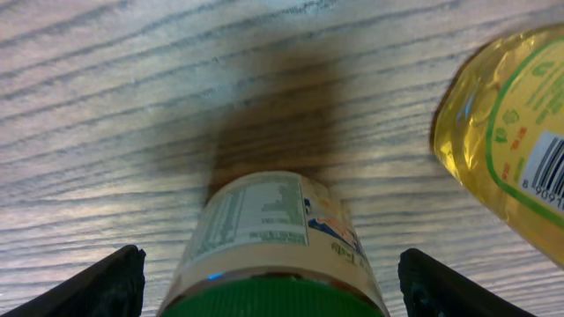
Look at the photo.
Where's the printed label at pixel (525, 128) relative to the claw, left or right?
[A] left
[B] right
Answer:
[B] right
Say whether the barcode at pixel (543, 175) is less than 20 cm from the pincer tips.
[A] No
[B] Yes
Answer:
[B] Yes
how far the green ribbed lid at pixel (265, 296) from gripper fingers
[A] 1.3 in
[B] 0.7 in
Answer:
[A] 1.3 in
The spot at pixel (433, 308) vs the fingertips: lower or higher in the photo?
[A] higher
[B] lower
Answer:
[B] lower
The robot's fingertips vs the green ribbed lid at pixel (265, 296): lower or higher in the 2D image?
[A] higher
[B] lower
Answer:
[A] higher
